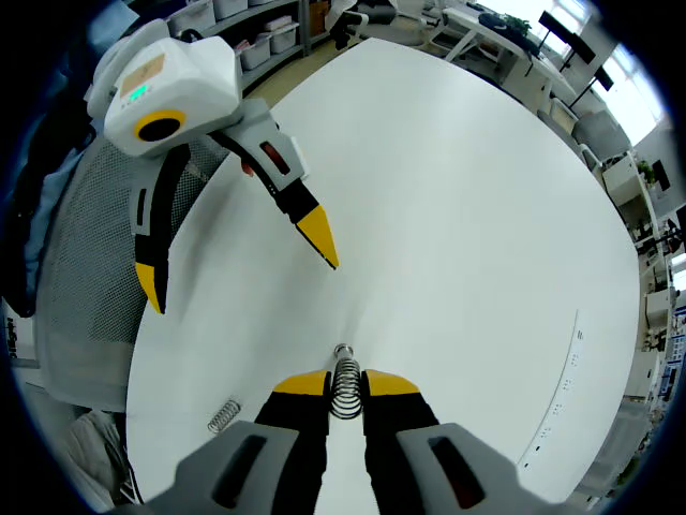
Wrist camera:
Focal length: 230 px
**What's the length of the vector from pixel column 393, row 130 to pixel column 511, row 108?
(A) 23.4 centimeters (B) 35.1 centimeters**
(B)

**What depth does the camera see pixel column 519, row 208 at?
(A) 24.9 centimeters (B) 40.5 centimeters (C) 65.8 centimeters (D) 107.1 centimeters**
(A)

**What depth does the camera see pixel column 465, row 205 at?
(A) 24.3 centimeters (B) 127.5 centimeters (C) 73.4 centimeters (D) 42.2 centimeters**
(A)

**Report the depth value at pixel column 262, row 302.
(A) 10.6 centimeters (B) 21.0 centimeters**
(B)

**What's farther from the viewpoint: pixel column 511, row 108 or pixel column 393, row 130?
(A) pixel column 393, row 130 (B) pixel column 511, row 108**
(B)

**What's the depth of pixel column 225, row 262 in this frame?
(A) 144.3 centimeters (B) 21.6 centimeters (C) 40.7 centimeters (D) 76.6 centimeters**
(B)

